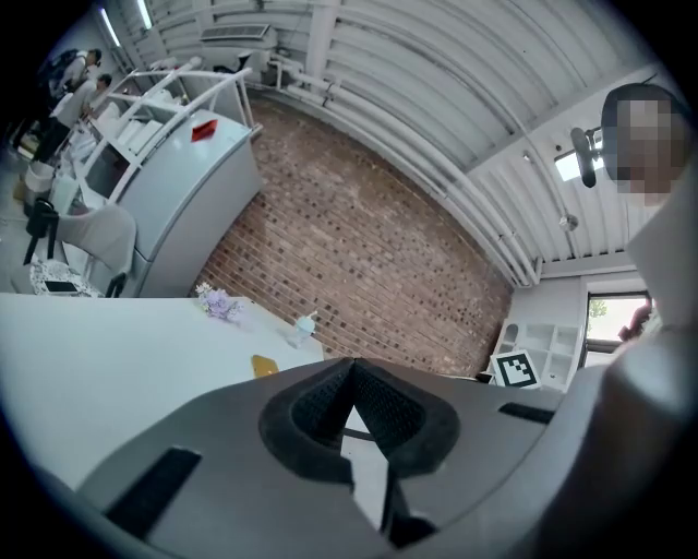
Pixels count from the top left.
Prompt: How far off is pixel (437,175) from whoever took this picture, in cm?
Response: 139.2 centimetres

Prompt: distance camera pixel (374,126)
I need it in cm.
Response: 122.8 centimetres

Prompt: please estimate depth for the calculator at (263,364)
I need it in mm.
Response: 436 millimetres

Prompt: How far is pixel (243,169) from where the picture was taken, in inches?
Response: 32.2 inches

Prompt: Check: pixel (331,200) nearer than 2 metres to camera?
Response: yep

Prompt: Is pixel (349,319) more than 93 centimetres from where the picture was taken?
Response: yep

